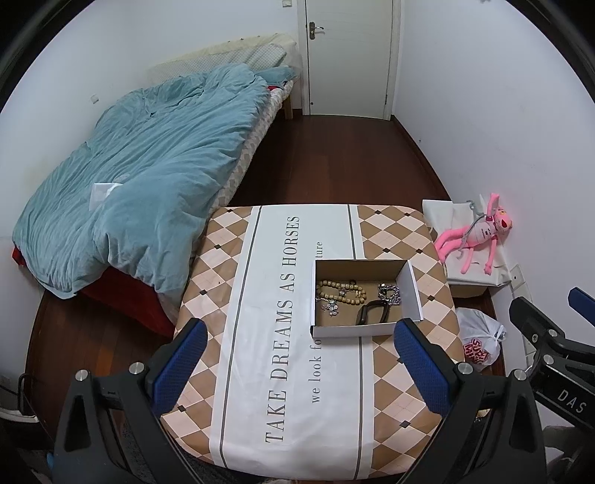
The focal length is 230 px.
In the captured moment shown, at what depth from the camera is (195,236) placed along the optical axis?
483mm

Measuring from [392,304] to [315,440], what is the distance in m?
0.284

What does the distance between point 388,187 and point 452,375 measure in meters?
1.432

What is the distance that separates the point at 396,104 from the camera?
5.912ft

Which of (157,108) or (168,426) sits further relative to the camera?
(157,108)

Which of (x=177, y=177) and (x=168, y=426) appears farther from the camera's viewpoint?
(x=177, y=177)

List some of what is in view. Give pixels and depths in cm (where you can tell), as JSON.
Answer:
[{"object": "black band", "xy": [372, 315]}, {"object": "silver chain", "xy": [389, 292]}, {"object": "table", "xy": [402, 238], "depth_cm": 50.4}, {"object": "wooden bead bracelet", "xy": [340, 292]}, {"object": "shallow cardboard box", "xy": [327, 331], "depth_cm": 34.6}, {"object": "blue duvet", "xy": [141, 179], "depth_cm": 42.2}]

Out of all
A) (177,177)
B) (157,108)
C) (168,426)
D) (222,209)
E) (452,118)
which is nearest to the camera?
(168,426)

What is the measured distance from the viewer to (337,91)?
1.830 metres

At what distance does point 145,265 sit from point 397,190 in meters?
1.375

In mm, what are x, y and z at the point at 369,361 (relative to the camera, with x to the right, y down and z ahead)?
(121, 186, 349)

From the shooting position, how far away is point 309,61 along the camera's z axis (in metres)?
1.575

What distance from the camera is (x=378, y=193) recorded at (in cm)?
128.5

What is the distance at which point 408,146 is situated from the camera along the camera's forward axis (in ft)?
5.469

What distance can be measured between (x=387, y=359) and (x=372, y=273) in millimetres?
164

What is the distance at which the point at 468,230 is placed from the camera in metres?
0.758

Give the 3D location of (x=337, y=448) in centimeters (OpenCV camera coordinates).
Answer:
(6.1, 31.0, 26.1)

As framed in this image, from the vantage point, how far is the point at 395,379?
324 millimetres
